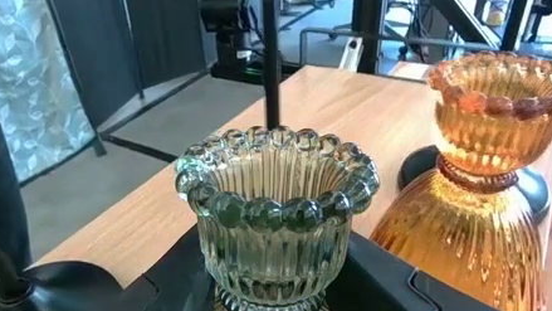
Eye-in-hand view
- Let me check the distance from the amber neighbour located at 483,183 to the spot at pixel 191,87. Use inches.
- 113.9 inches
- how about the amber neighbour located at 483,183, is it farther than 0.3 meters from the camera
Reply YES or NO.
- NO
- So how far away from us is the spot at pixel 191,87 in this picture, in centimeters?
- 289.9 centimeters
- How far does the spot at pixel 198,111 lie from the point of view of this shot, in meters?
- 2.553 meters
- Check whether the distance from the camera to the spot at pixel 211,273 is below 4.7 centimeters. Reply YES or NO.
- NO
